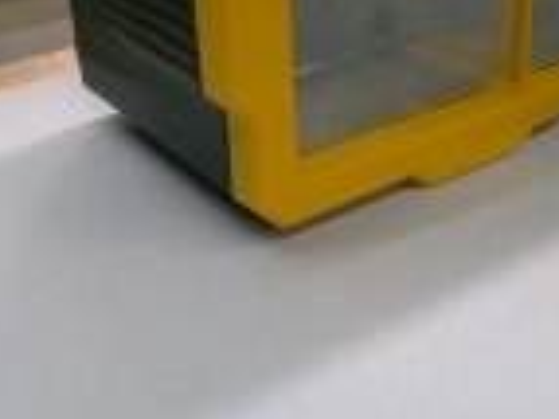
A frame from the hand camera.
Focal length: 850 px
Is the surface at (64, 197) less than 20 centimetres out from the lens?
No.
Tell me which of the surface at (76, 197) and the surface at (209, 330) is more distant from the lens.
The surface at (76, 197).
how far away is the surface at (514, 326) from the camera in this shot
26.0 centimetres.
